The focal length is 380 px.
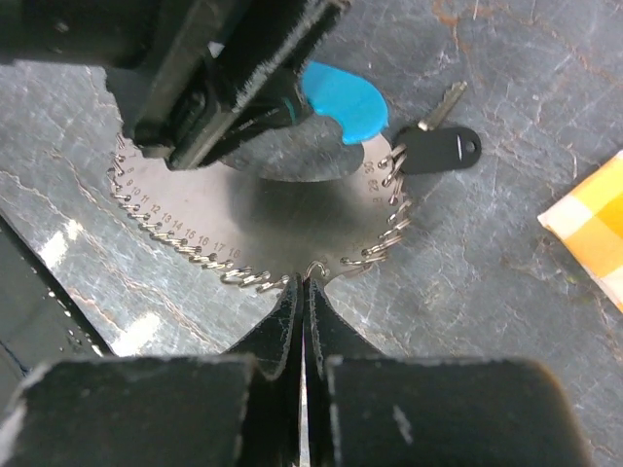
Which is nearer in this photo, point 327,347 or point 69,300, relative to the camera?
point 327,347

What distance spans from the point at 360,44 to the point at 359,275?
129 millimetres

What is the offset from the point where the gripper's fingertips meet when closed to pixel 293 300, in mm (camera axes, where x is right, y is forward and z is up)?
(-3, -31, 0)

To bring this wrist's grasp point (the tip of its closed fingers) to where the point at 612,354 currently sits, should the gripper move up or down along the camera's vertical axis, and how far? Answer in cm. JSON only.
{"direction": "down", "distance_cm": 4.0}

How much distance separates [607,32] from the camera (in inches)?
7.17

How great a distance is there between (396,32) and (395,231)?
0.108 meters

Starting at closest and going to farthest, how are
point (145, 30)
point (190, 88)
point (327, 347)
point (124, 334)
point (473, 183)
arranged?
point (327, 347) < point (145, 30) < point (190, 88) < point (473, 183) < point (124, 334)

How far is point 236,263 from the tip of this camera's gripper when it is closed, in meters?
0.063

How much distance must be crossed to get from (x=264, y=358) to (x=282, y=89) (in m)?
0.123

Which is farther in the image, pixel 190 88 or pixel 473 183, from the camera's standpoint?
pixel 473 183

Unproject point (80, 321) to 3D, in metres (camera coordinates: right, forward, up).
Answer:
(-0.164, 0.269, -0.062)

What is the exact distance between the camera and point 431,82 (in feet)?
0.664

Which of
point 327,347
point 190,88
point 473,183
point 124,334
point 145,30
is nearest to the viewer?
point 327,347

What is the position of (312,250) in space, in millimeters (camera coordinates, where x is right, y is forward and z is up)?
(2, 198, -8)

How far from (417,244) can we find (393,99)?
8.1cm

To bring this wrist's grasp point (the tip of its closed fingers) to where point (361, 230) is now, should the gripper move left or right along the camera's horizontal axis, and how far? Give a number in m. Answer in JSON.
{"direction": "right", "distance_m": 0.029}

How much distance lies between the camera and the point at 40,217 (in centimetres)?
27.0

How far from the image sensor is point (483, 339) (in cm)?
20.6

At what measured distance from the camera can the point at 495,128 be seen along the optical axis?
0.645ft

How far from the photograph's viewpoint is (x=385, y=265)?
8.48 inches

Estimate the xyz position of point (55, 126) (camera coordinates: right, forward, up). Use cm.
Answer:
(-17.6, 26.1, 7.5)

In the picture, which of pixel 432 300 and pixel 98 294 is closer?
pixel 432 300

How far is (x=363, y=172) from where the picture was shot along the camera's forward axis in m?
0.204

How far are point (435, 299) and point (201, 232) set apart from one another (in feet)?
0.437

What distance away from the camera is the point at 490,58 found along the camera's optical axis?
0.639 ft

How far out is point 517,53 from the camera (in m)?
0.192

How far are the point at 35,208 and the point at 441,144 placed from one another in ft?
0.910
